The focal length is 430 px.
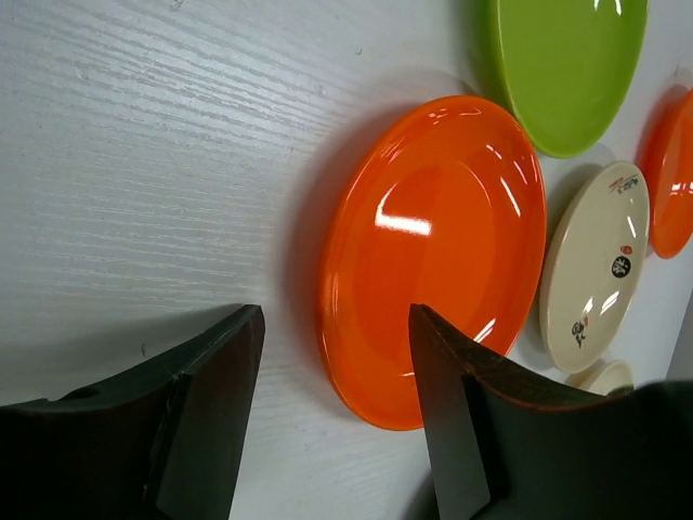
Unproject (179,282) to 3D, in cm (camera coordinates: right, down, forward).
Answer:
(-5.2, 0.5, 13.0)

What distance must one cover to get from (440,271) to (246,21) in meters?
0.13

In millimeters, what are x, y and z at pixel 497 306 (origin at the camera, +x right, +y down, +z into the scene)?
(82, 22, 234)

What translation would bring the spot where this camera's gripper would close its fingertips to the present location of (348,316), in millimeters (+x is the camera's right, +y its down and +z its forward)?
(5, 4, 20)

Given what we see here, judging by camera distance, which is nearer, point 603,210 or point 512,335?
point 512,335

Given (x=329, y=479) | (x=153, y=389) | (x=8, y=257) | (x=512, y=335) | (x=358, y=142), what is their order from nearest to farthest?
(x=153, y=389), (x=8, y=257), (x=358, y=142), (x=329, y=479), (x=512, y=335)

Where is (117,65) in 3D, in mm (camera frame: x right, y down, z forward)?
(-60, -51, 107)

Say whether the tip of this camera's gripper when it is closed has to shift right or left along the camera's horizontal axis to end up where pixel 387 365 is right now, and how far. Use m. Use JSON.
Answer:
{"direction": "right", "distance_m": 0.023}

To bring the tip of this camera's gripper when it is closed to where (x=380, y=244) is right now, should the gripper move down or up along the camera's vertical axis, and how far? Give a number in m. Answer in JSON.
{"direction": "up", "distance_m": 0.025}

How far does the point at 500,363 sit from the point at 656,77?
0.34 metres

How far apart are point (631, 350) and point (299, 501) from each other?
39.3cm

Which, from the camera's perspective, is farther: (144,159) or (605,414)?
(144,159)

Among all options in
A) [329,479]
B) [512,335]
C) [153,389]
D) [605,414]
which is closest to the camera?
[605,414]

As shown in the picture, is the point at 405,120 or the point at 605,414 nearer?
the point at 605,414

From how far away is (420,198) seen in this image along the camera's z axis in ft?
0.59

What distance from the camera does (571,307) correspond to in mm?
305

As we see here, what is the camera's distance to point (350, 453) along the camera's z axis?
196 millimetres

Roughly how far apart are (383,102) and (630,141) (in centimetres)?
24.5

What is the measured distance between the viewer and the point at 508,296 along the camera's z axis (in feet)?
0.77

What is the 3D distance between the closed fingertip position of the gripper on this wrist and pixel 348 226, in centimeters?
3.1

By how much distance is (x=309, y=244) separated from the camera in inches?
6.13

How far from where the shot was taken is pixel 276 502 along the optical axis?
0.572 ft

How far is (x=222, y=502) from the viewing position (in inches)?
4.14

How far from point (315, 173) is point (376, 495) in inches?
6.53

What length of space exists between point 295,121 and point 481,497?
0.391 feet

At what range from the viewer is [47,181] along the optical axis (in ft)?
0.34

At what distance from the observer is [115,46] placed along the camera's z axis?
0.349 feet
